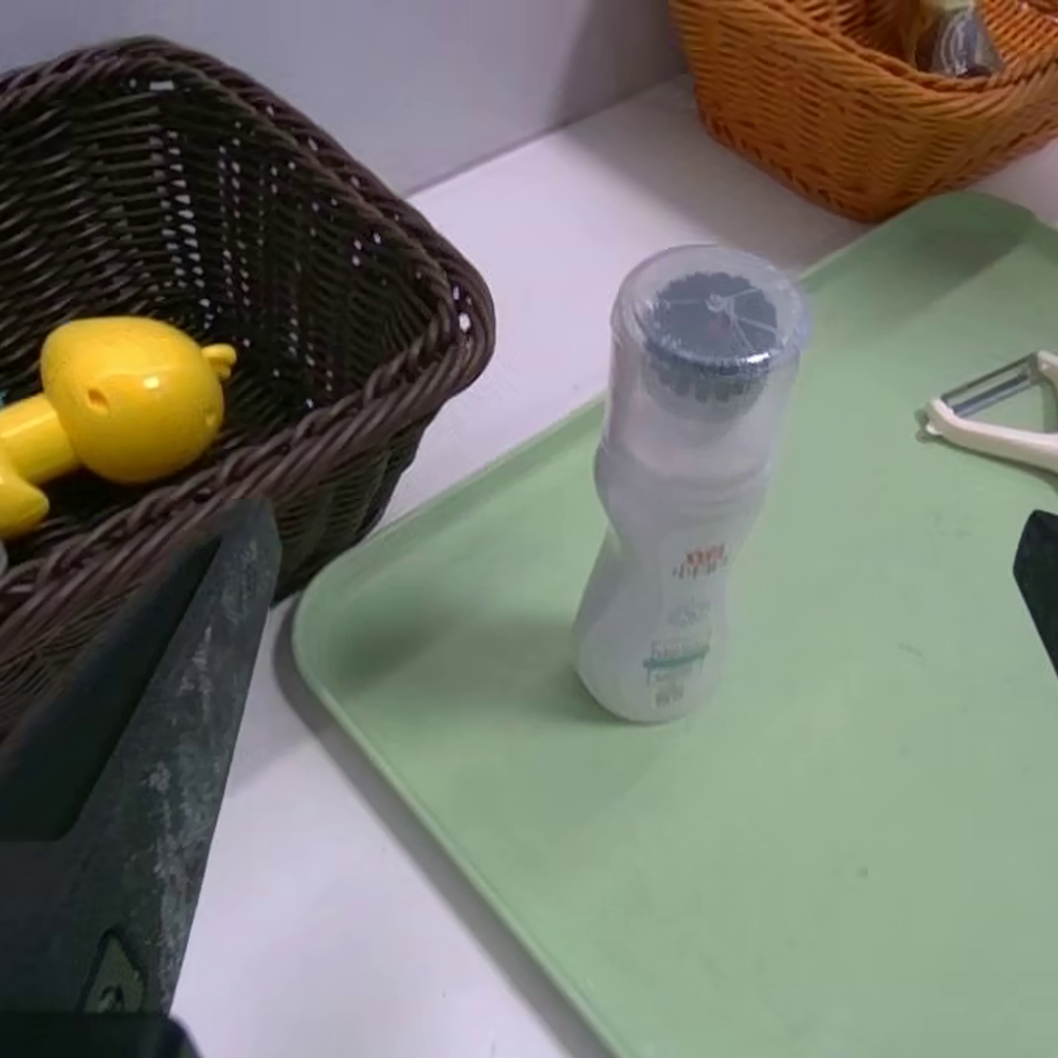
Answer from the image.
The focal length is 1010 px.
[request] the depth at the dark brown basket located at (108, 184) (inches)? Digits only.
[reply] 13.7
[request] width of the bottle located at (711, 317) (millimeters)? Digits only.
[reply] 39
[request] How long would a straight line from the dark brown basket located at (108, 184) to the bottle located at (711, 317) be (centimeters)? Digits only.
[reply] 25.5
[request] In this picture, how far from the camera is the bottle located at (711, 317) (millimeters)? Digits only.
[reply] 200
